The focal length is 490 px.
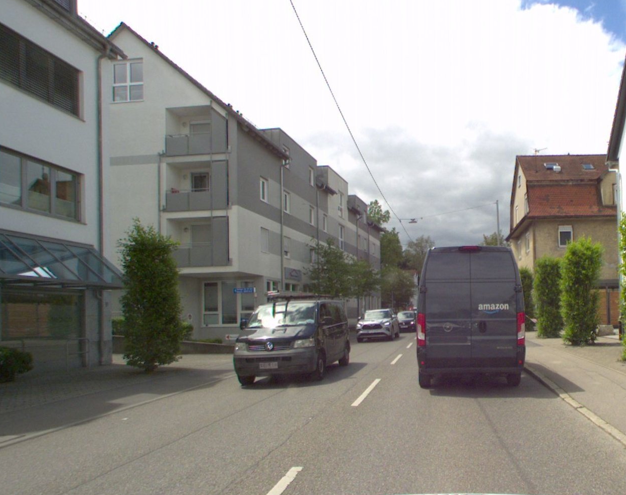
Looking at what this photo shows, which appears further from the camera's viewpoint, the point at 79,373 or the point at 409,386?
the point at 79,373

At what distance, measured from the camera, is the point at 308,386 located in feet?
33.9

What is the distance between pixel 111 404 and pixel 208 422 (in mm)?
3177

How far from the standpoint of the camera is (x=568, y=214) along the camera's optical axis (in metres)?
32.4

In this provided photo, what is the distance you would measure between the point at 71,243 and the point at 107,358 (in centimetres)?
379

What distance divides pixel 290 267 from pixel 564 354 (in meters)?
21.7

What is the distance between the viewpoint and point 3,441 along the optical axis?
7.47m

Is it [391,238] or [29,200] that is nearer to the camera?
[29,200]

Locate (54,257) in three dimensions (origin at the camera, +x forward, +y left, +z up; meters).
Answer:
(18.54, 7.86, -0.48)

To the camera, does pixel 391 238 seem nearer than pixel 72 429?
No

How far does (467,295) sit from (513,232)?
33685 millimetres

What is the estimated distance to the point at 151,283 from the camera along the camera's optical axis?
1478 centimetres

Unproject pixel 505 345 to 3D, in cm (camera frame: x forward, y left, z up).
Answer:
(805, -342, -168)

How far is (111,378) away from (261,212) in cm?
1673

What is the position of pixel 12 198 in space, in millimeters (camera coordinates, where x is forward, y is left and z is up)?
(16134, 7710, 1155)

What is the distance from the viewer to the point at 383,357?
16.0 m

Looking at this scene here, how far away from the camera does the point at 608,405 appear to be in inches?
245

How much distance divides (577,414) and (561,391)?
1.65m

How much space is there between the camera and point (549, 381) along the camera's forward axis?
8.50 metres

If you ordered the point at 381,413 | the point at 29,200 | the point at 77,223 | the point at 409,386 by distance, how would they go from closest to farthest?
the point at 381,413 < the point at 409,386 < the point at 29,200 < the point at 77,223

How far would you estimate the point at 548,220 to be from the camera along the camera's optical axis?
33.2 meters

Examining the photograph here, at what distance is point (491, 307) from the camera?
8195mm

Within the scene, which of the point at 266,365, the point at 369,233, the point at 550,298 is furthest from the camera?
the point at 369,233
